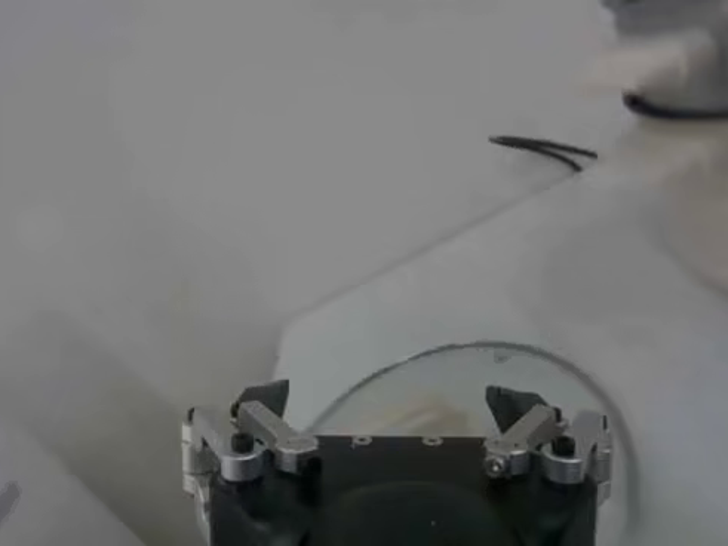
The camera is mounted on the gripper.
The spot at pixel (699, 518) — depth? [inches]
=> approx. 9.9 inches
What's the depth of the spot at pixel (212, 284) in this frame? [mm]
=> approx. 666 millimetres
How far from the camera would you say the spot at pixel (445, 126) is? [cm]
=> approx. 61.0 centimetres
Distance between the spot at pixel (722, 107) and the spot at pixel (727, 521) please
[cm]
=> approx. 22.4 centimetres
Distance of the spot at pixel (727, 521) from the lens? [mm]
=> approx. 245 millimetres
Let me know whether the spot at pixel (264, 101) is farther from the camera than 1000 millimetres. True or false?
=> false
